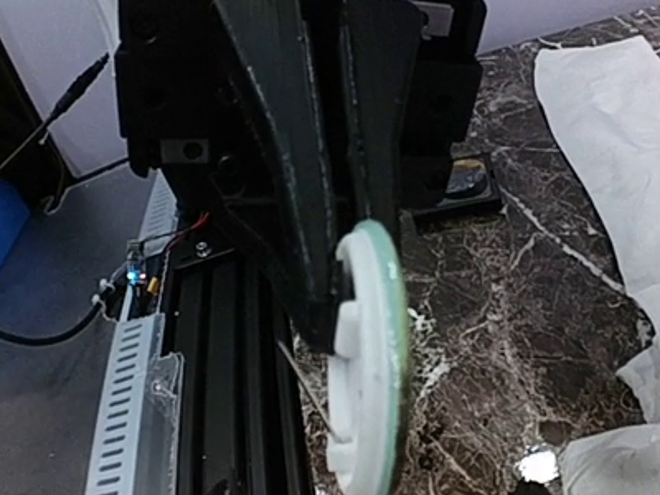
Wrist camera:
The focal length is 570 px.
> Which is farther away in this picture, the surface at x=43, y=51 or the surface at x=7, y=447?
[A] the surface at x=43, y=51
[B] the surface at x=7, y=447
A
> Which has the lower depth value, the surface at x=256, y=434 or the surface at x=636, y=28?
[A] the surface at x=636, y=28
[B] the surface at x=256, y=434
B
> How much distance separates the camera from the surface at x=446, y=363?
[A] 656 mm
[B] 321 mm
B
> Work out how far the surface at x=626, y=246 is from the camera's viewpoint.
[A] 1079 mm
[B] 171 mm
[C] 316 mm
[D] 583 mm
C
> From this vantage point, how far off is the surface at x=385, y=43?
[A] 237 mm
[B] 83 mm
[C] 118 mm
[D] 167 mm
C
